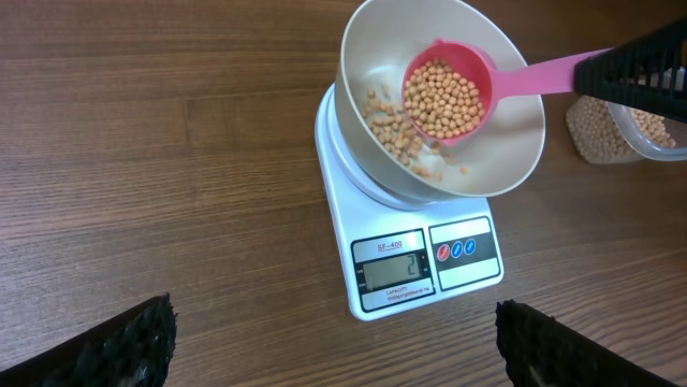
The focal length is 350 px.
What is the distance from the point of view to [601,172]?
0.423m

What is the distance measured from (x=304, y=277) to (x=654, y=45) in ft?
0.833

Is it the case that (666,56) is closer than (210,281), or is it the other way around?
(666,56)

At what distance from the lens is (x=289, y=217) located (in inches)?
11.13

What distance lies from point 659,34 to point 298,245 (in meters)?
0.251

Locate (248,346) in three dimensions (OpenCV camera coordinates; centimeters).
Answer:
(-6.8, 10.7, 24.5)

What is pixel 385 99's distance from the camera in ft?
0.946

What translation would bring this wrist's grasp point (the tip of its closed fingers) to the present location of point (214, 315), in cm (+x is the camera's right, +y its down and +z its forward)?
(-9.1, 5.1, 14.9)

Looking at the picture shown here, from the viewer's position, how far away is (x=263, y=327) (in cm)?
25.2

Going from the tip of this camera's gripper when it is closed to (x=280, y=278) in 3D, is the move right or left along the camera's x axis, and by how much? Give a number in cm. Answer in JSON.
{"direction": "left", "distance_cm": 4.8}

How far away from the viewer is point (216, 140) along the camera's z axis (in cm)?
28.4

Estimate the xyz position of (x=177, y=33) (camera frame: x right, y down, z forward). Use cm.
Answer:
(-14.6, -14.0, 30.2)

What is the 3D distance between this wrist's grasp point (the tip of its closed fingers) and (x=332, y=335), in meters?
0.185

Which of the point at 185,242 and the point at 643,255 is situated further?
the point at 643,255

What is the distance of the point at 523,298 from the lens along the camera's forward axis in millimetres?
330

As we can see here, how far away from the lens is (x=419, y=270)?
28.5cm

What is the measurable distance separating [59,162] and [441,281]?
0.301 meters

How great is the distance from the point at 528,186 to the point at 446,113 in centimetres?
18.6

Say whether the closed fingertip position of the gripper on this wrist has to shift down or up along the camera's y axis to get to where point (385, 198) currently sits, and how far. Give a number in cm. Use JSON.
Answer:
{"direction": "up", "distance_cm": 3.1}

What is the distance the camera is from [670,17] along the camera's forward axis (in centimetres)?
60.7

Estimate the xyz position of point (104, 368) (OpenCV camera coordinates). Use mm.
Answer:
(-48, 35, 69)

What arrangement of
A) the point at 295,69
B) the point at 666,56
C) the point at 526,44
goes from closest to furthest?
the point at 666,56 < the point at 295,69 < the point at 526,44

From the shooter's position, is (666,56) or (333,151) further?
(333,151)

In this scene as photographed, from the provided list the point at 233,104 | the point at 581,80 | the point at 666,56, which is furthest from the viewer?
the point at 233,104

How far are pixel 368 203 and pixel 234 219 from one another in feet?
0.347

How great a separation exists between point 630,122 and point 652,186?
15.7 cm

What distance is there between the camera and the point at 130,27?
0.291m
